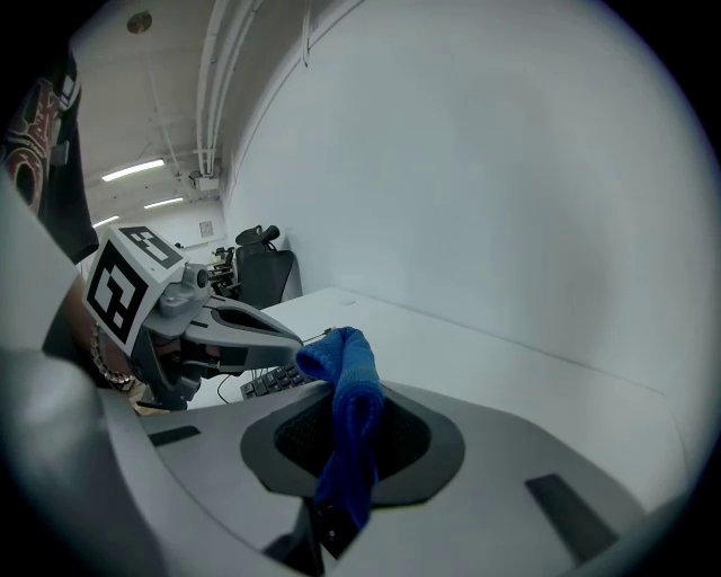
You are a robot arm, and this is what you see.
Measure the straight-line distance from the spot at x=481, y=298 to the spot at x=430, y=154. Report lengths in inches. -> ~14.6 inches
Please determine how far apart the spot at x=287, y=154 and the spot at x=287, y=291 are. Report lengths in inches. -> ~36.3 inches
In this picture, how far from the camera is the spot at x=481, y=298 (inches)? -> ~14.1 inches
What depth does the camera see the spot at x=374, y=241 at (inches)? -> ~21.7 inches
